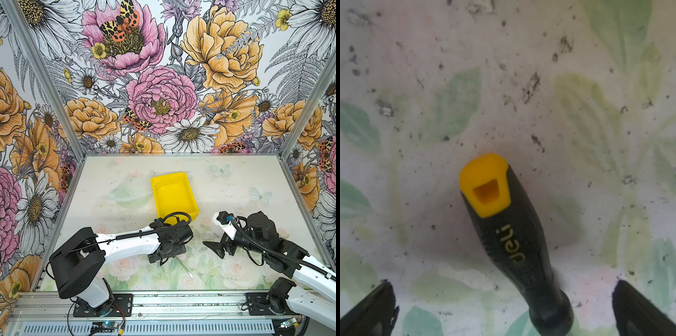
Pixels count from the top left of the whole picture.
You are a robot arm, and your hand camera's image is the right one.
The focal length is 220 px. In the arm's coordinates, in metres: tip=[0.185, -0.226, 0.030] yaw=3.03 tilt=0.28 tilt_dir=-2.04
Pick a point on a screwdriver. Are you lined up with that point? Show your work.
Screwdriver: pixel (515, 246)
Spot straight below the gripper: (499, 264)
Error right in the image ≈ 0.003 m
Error up in the image ≈ 0.026 m
Image right, in the arm's axes = (cos(yaw), sin(yaw)) = (cos(3.03), sin(3.03)) = (-0.994, 0.111)
Image up, in the arm's axes = (-sin(yaw), cos(yaw)) = (-0.111, -0.994)
Move = error right × image right + error up × image up = 0.003 × (-0.994, 0.111) + 0.026 × (-0.111, -0.994) = (-0.006, -0.026) m
Goal = tip + move = (0.185, -0.226) + (-0.006, -0.026) = (0.179, -0.252) m
Distance to move = √((-0.006)² + (-0.026)²) = 0.027 m
Lined up (within 0.02 m)? 0.027 ≥ 0.02, so no
